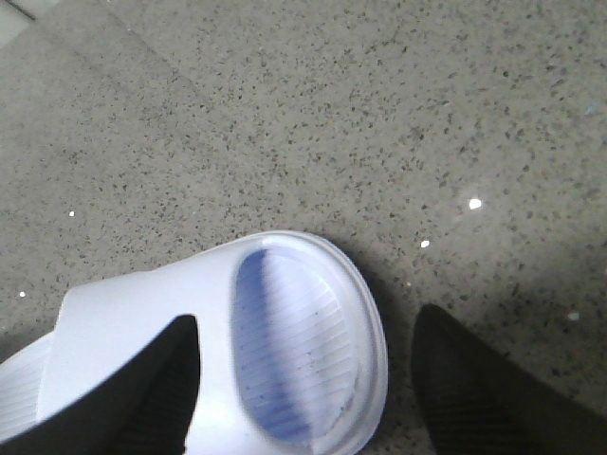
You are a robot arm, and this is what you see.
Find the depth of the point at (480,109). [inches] Around 7.8 inches.
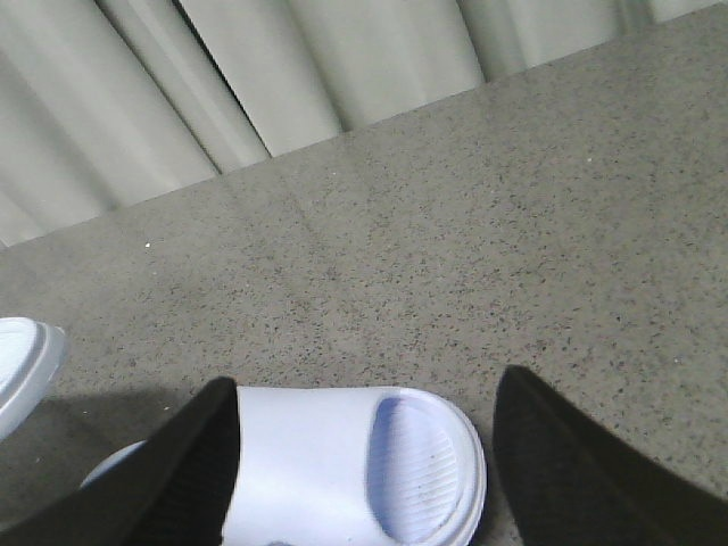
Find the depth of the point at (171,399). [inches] Around 15.8 inches.
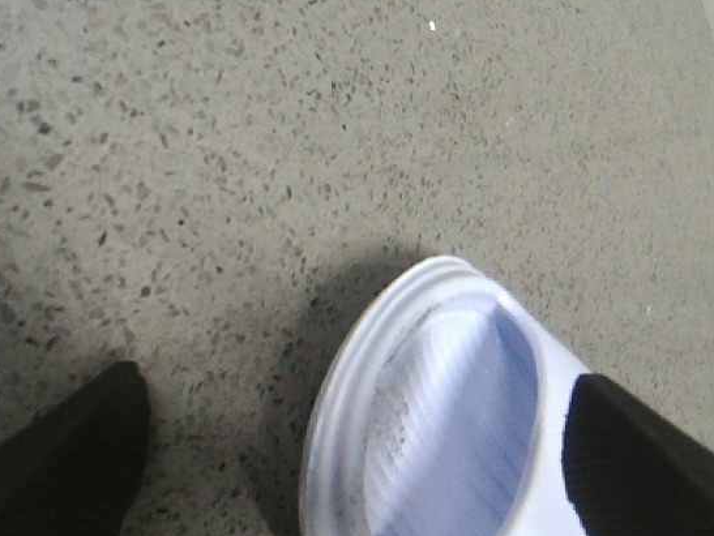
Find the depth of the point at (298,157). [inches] Around 6.4 inches.
